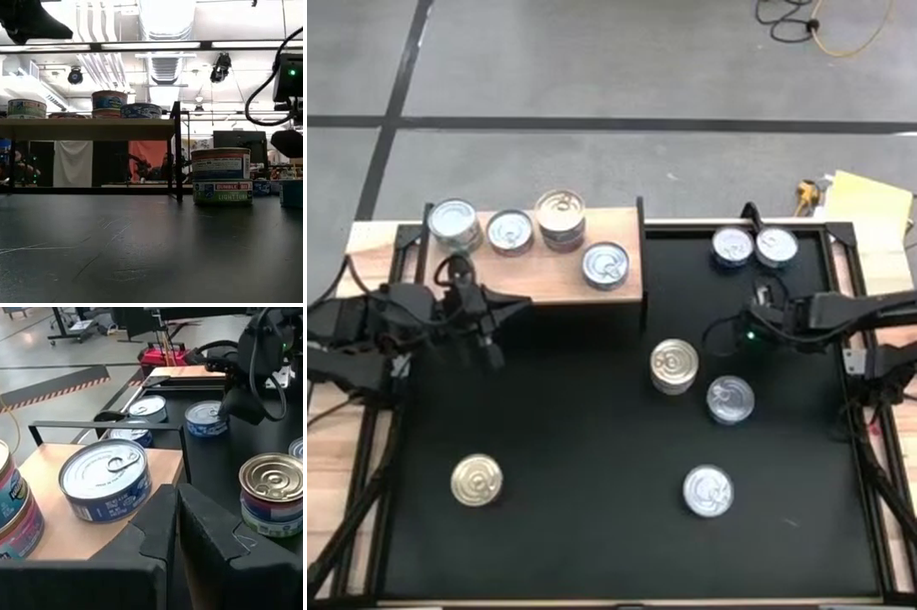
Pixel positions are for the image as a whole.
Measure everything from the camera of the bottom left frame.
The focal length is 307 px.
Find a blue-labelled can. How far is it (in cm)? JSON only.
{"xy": [103, 480], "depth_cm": 27.4}
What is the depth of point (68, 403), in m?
2.799
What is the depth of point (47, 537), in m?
0.272
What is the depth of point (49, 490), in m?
0.324
